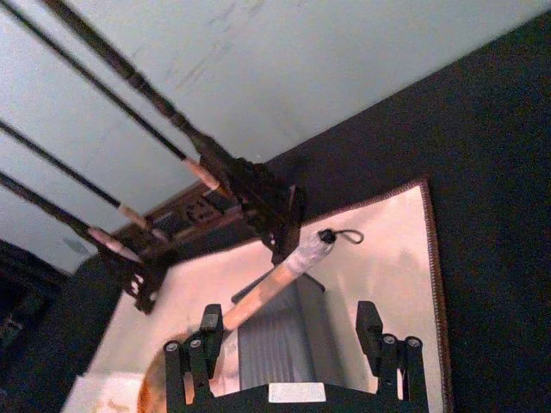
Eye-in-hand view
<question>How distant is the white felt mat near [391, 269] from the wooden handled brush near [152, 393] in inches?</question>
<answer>10.2 inches.</answer>
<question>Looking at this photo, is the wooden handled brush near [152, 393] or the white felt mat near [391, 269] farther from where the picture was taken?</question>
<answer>The wooden handled brush.</answer>
